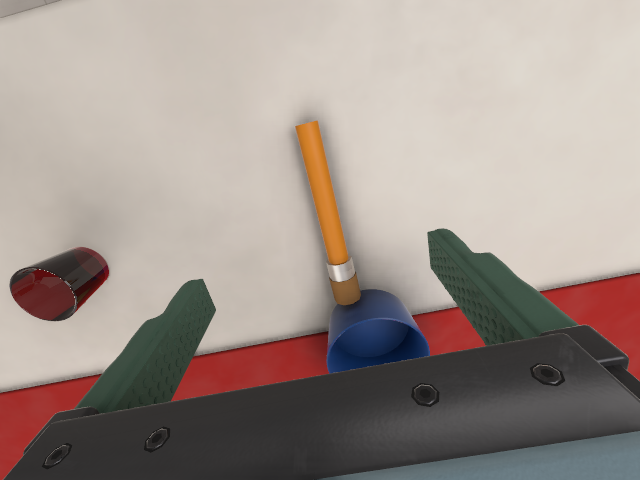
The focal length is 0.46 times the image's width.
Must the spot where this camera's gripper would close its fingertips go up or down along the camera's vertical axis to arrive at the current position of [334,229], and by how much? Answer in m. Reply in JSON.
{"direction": "up", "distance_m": 0.026}

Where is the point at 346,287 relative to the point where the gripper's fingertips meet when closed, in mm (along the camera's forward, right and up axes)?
(150, 28, -30)

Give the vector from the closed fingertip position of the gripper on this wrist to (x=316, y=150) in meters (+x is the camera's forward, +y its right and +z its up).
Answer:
(0.106, -0.001, 0.091)

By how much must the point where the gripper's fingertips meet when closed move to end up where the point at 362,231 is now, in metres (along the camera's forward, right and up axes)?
(0.156, 0.044, 0.025)

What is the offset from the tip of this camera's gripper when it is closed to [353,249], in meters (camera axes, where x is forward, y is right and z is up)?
(0.163, 0.036, 0.006)

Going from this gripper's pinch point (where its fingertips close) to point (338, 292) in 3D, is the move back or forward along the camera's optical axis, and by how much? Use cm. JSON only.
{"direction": "forward", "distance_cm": 15.5}

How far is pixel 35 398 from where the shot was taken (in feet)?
1.258

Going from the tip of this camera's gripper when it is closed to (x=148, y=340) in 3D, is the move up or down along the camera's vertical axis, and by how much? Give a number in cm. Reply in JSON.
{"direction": "down", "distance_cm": 2.0}

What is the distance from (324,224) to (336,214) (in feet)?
0.047

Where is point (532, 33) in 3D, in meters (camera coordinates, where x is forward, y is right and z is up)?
(0.243, 0.168, 0.164)

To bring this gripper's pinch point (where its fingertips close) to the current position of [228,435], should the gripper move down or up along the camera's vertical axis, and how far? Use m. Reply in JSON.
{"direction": "down", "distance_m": 0.019}

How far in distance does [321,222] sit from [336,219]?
0.014 meters

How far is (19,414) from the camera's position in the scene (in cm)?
39.4

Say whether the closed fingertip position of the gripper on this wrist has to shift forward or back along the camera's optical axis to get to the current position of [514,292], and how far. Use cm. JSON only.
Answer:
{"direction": "back", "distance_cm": 6.1}

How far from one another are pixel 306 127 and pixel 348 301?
0.552 feet

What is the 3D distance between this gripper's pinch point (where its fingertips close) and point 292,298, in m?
0.194

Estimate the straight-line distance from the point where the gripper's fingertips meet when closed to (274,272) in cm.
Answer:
18.0

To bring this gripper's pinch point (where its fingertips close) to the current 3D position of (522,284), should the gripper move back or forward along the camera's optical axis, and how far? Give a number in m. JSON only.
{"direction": "back", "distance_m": 0.058}

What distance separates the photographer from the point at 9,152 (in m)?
0.275

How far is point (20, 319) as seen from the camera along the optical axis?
346 mm
